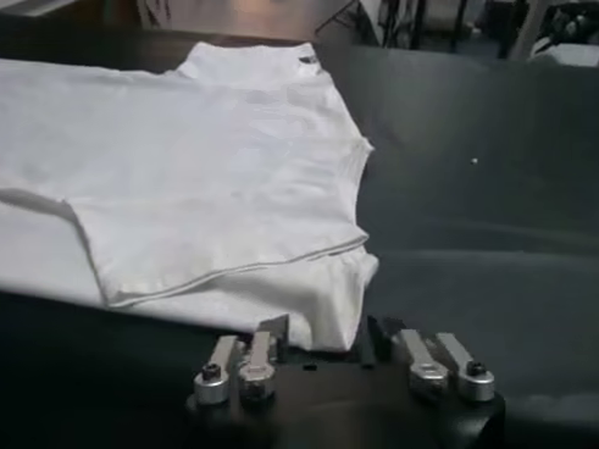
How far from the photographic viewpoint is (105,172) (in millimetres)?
363

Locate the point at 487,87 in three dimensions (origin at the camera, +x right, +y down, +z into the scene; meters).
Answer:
(0.256, -0.187, 0.539)

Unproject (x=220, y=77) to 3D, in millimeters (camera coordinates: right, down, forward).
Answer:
(-104, -194, 534)

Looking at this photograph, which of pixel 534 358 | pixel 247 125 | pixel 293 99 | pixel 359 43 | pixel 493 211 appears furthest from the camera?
pixel 359 43

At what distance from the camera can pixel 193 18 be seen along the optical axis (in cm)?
345.7

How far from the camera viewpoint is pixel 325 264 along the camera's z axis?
0.271 metres

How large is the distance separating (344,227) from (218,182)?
0.122m

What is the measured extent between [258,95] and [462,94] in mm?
265

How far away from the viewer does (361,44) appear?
10.067 feet

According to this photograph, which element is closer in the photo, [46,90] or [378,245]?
[378,245]

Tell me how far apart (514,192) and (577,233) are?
2.52 inches

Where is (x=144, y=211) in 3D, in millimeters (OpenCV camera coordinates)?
(-122, -10, 321)

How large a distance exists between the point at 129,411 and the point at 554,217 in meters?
0.352

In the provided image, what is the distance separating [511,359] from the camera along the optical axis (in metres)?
0.237

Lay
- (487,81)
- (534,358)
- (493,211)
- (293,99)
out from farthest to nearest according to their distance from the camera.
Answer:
(487,81) > (293,99) > (493,211) > (534,358)

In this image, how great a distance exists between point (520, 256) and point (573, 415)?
0.400 feet

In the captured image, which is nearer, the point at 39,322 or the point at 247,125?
the point at 39,322

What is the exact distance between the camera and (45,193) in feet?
1.089

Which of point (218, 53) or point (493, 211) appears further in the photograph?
point (218, 53)

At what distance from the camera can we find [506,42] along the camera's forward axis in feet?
6.834

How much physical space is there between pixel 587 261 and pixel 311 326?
22.1cm

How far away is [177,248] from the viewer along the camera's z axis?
0.286m

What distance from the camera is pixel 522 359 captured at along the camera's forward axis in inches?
9.35
